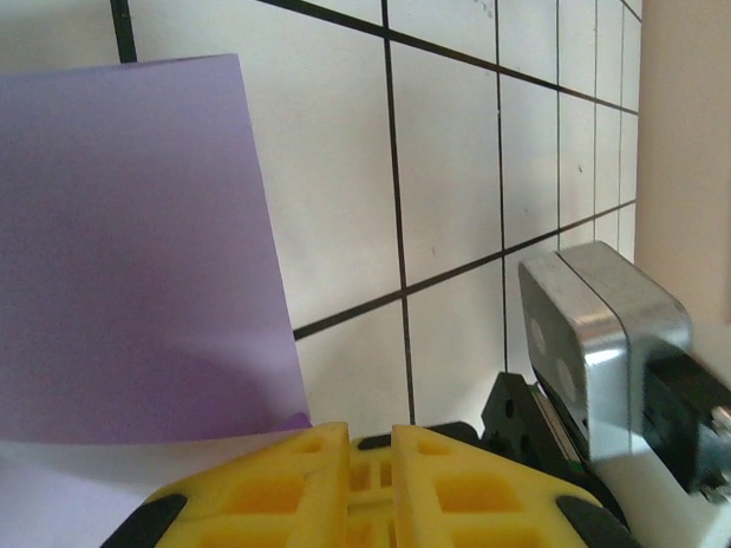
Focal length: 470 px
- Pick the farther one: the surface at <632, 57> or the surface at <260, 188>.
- the surface at <632, 57>
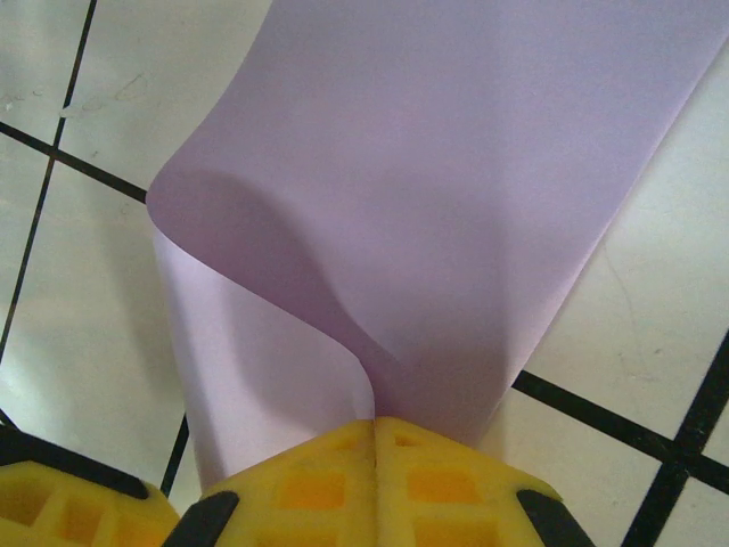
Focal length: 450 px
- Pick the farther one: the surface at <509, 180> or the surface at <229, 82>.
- the surface at <229, 82>
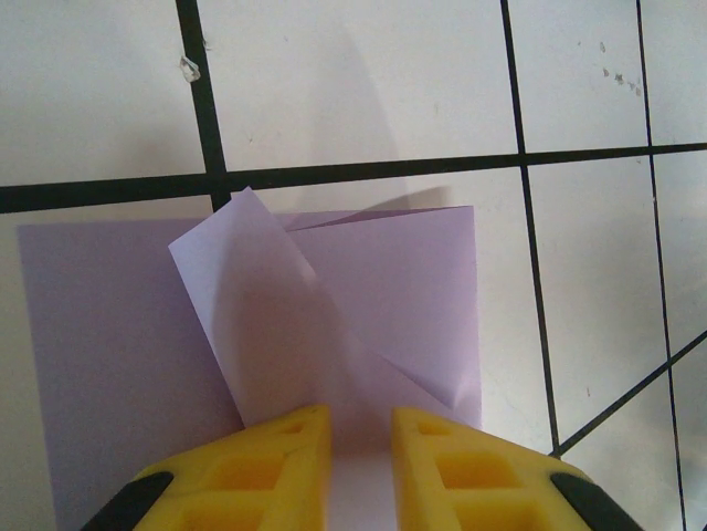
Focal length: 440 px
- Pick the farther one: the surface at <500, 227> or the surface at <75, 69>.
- the surface at <500, 227>
